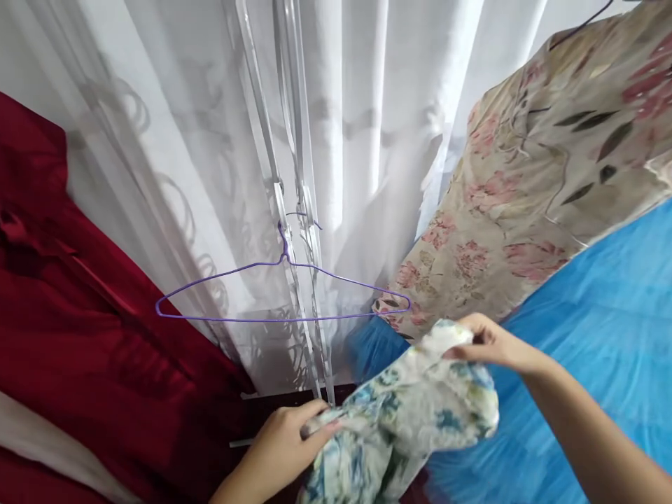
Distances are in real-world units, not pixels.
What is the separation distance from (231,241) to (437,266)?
1.954 feet

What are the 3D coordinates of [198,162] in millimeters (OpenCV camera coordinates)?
(-325, -279, 492)

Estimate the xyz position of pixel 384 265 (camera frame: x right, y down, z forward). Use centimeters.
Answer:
(16.8, 6.2, 78.3)

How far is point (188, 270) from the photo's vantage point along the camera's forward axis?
23.60 inches

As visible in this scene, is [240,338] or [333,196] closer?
[333,196]

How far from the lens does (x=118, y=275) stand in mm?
464

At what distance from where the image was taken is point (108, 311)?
44.3 cm

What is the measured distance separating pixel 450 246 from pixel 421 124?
38.8cm

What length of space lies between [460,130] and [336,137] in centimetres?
34.1

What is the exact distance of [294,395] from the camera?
128.2 cm

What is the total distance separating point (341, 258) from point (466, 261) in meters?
0.333

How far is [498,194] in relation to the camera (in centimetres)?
43.9

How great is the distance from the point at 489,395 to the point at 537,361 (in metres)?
0.074

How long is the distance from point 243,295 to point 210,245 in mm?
276

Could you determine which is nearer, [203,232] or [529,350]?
[529,350]

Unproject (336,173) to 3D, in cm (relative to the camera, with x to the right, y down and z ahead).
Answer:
(0.0, -25.5, 52.9)

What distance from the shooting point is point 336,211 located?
0.592 m

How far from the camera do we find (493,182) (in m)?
0.454

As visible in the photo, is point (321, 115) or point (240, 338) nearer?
point (321, 115)

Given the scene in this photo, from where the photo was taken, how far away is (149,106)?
0.379 m

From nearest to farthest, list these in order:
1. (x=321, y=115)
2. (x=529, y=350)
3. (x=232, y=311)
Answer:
(x=529, y=350) → (x=321, y=115) → (x=232, y=311)

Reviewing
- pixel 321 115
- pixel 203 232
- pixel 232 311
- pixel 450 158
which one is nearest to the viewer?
pixel 321 115

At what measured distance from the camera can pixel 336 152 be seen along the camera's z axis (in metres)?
0.496
